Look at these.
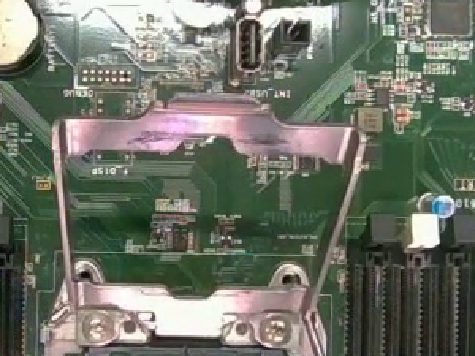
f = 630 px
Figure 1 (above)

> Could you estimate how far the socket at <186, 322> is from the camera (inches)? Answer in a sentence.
Seen from the camera, the socket at <186, 322> lies at a depth of 6.5 inches.
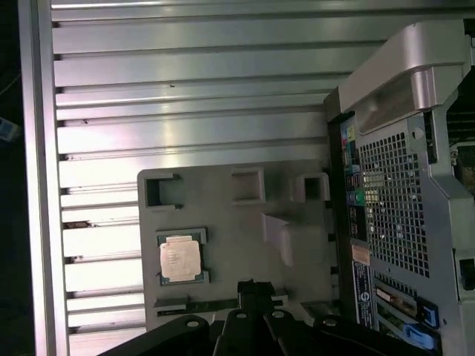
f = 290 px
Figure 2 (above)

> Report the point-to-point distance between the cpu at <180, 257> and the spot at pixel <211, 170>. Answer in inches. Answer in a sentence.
Between the cpu at <180, 257> and the spot at pixel <211, 170>, the distance is 4.1 inches.
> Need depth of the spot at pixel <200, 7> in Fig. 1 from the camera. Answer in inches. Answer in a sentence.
The camera is separated from the spot at pixel <200, 7> in Fig. 1 by 7.0 inches.
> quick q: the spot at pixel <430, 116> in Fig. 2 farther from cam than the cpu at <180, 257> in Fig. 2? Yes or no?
No.
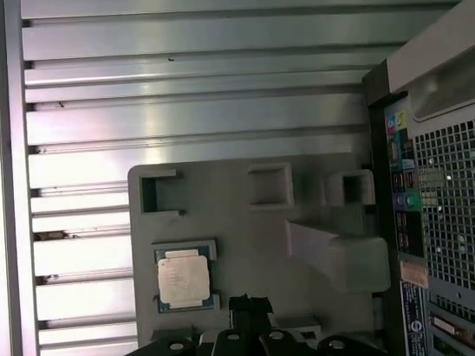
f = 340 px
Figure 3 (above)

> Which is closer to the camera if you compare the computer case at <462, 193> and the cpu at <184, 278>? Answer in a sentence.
Checking the computer case at <462, 193> against the cpu at <184, 278>, the one with less depth is the computer case.
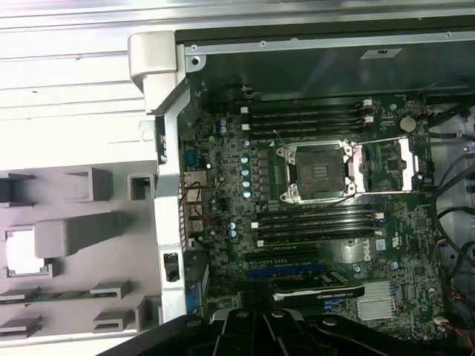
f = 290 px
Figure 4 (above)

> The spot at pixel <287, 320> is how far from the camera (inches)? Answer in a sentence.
The estimated depth of the spot at pixel <287, 320> from the camera is 4.3 inches.
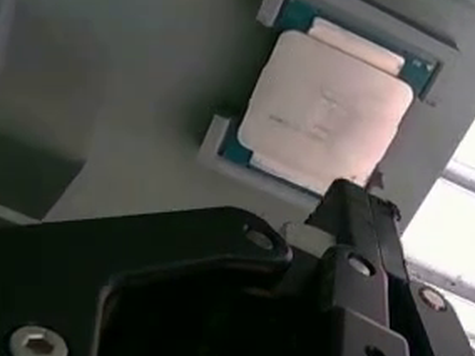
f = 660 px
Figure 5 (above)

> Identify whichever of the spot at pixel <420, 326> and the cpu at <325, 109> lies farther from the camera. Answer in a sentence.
In terms of distance to the camera, between the spot at pixel <420, 326> and the cpu at <325, 109> the larger belongs to the cpu at <325, 109>.
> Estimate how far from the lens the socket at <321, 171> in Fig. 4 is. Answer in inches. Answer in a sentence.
The camera is separated from the socket at <321, 171> in Fig. 4 by 14.2 inches.
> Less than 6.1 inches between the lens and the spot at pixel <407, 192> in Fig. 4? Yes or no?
No.
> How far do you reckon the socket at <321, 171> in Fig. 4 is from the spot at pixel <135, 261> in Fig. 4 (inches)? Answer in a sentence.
The direct distance between the socket at <321, 171> in Fig. 4 and the spot at pixel <135, 261> in Fig. 4 works out to 10.0 inches.
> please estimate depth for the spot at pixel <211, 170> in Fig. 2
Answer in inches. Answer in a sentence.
The distance from the camera to the spot at pixel <211, 170> in Fig. 2 is 13.5 inches.
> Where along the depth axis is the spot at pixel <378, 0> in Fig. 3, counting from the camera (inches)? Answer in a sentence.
The camera is separated from the spot at pixel <378, 0> in Fig. 3 by 13.4 inches.
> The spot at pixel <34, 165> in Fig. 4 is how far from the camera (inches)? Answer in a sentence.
The spot at pixel <34, 165> in Fig. 4 sits 14.6 inches from the camera.
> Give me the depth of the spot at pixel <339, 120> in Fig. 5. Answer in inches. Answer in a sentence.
The camera sees the spot at pixel <339, 120> in Fig. 5 at a depth of 7.8 inches.
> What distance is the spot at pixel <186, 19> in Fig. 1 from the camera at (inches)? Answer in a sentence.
The scene depth at the spot at pixel <186, 19> in Fig. 1 is 7.0 inches.
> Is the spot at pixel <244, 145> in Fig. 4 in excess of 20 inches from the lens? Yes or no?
No.
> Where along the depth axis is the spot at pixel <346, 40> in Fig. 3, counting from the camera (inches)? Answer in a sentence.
The spot at pixel <346, 40> in Fig. 3 sits 13.2 inches from the camera.
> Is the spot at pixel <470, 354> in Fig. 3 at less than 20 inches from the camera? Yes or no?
Yes.
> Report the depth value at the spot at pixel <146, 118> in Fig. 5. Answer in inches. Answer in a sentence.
In camera coordinates, the spot at pixel <146, 118> in Fig. 5 has a depth of 8.7 inches.
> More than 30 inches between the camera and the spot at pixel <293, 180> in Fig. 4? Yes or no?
No.
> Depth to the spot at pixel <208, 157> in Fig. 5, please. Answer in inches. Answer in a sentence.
The spot at pixel <208, 157> in Fig. 5 lies at roughly 8.3 inches from the camera.
